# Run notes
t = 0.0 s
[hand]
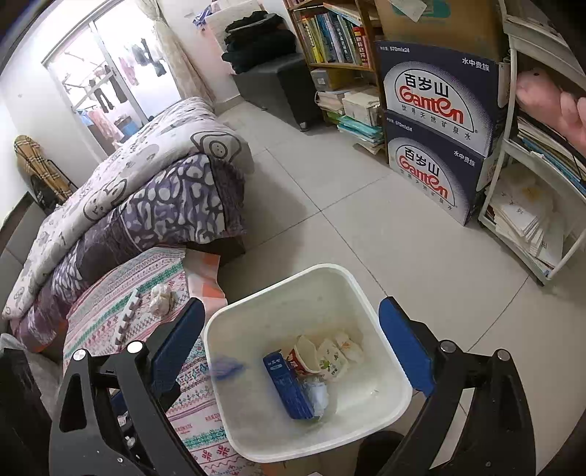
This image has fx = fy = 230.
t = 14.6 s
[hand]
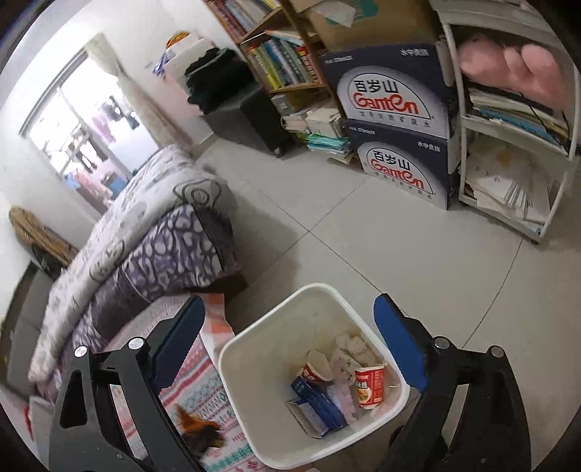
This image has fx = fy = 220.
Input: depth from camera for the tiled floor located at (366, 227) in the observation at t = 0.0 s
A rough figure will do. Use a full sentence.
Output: The tiled floor located at (366, 227) in the observation at t = 0.0 s appears at a camera distance of 64 centimeters.
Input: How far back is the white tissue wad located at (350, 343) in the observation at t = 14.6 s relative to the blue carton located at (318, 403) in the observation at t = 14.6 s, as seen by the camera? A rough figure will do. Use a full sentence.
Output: Measured from the camera, the white tissue wad located at (350, 343) in the observation at t = 14.6 s sits behind the blue carton located at (318, 403) in the observation at t = 14.6 s by 7 centimeters.
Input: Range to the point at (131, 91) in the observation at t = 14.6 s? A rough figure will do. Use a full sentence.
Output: The point at (131, 91) in the observation at t = 14.6 s appears at a camera distance of 145 centimeters.
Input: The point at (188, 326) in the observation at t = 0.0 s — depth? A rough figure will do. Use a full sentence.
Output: The distance from the camera to the point at (188, 326) in the observation at t = 0.0 s is 9 centimeters.
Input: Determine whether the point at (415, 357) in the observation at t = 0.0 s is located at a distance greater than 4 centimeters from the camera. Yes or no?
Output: yes
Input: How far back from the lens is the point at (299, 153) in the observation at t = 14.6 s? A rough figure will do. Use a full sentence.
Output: The point at (299, 153) in the observation at t = 14.6 s is at a depth of 115 centimeters.
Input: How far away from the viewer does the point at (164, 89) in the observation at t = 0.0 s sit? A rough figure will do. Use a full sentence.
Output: The point at (164, 89) in the observation at t = 0.0 s appears at a camera distance of 174 centimeters.
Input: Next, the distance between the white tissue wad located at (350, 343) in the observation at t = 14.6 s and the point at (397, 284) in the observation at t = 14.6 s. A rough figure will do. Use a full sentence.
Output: A string stretched from the white tissue wad located at (350, 343) in the observation at t = 14.6 s to the point at (397, 284) in the observation at t = 14.6 s would measure 20 centimeters.
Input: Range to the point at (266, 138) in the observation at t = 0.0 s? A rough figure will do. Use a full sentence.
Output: Along the camera's viewing axis, the point at (266, 138) in the observation at t = 0.0 s is 124 centimeters out.
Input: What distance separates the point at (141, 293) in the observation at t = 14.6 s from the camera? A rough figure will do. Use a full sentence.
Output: The distance between the lens and the point at (141, 293) in the observation at t = 14.6 s is 52 centimeters.
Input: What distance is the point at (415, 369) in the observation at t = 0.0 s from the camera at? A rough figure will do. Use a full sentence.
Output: The point at (415, 369) in the observation at t = 0.0 s lies at roughly 7 centimeters from the camera.
